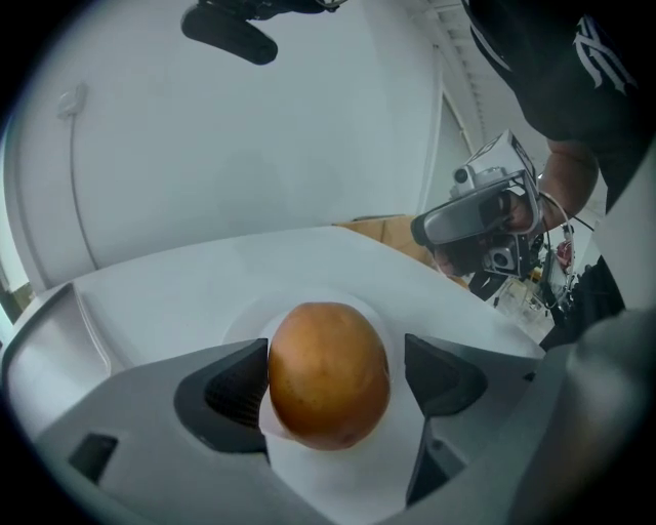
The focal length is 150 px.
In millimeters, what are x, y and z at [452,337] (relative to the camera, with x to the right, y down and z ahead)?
(153, 94, 153)

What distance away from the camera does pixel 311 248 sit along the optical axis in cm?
33.8

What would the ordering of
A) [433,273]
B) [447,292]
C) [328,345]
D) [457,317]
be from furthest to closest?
[433,273], [447,292], [457,317], [328,345]

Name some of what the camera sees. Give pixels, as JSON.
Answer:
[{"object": "small white plate", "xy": [242, 329]}]

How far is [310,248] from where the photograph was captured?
0.338m

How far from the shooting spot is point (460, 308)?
19.6 cm

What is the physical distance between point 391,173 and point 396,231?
14.88 inches

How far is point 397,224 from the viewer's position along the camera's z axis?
983 mm

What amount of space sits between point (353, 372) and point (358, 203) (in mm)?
814

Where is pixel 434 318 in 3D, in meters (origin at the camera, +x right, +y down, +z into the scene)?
(0.141, 0.075, 0.180)

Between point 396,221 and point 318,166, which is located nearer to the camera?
point 318,166

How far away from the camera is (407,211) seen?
1.176 m

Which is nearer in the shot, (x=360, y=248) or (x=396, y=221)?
(x=360, y=248)

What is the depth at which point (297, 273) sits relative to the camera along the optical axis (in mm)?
252

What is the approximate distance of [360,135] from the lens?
1.937 ft

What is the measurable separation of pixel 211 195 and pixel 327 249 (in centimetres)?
38.5

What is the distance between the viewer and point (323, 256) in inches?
12.21

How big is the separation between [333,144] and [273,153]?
262 millimetres
